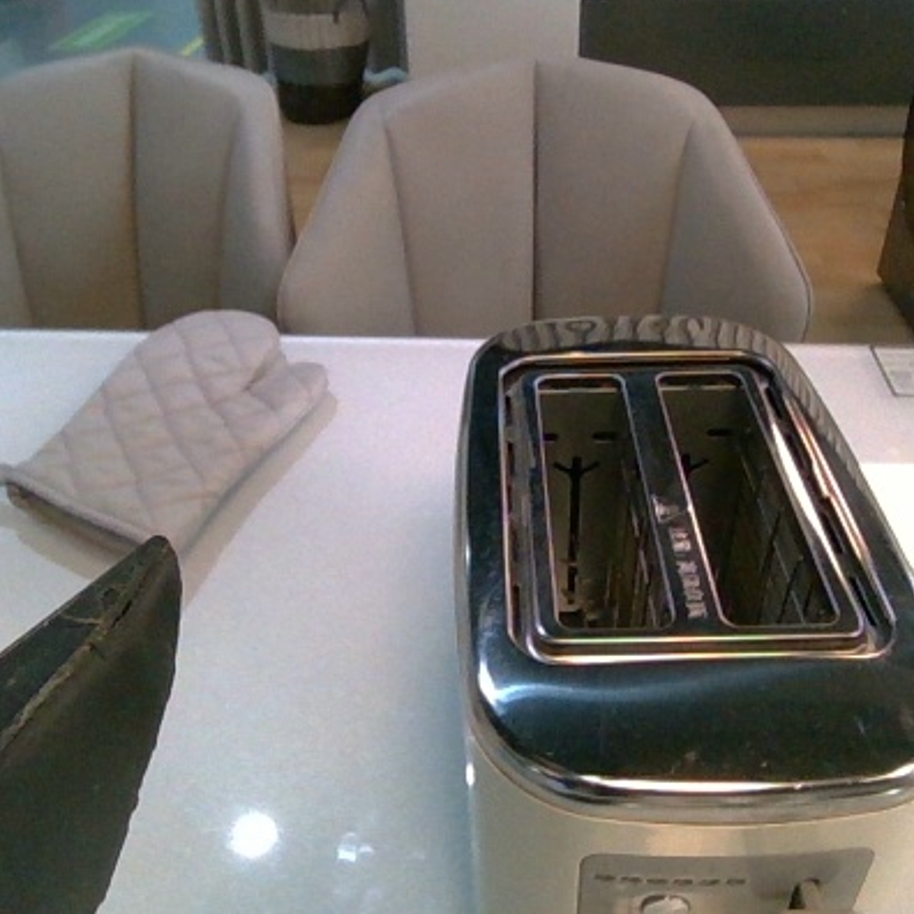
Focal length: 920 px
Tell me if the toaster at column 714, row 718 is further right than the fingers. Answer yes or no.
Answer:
Yes
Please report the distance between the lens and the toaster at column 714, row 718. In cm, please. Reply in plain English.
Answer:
It's roughly 26.1 cm from the lens.
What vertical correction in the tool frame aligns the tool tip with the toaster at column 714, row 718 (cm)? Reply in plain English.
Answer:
Shift 14.7 cm down to line up.
